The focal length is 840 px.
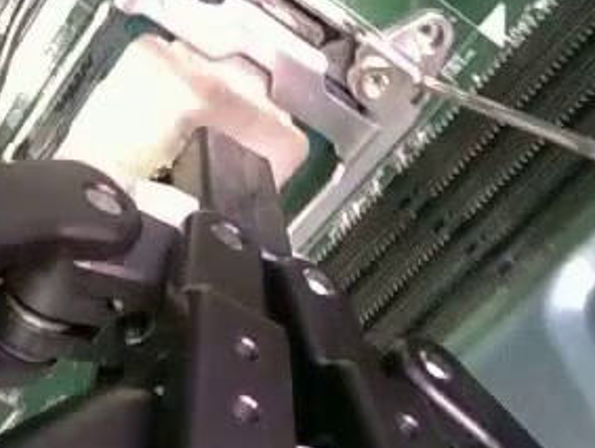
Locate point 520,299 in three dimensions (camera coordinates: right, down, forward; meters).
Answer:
(0.052, 0.018, 0.207)

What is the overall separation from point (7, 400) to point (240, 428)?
0.479 feet

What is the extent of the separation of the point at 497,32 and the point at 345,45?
0.030 meters

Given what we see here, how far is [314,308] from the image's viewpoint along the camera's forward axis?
119 mm

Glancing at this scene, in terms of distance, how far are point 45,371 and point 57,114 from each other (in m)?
0.071

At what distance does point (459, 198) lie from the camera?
0.190 meters

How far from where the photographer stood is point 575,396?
185 millimetres

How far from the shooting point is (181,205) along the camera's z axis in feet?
0.436

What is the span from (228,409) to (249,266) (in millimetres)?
39

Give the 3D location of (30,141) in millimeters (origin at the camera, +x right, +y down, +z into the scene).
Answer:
(-54, -17, 165)

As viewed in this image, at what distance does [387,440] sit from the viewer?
9.1 centimetres

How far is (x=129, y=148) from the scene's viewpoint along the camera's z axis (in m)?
0.164

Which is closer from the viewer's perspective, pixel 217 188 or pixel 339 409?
pixel 339 409

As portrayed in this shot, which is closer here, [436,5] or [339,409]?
[339,409]

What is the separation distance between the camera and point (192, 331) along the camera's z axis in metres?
0.091

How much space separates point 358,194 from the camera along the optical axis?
0.186m

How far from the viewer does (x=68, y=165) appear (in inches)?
4.46

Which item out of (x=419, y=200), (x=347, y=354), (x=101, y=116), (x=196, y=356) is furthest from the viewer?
(x=419, y=200)

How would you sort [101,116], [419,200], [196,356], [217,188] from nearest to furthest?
[196,356]
[217,188]
[101,116]
[419,200]

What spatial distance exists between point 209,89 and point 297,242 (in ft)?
0.147

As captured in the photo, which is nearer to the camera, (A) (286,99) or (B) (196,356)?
(B) (196,356)

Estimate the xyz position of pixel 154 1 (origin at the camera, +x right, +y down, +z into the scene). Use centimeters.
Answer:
(-2.6, -4.1, 15.2)

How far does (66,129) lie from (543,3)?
9.6 centimetres
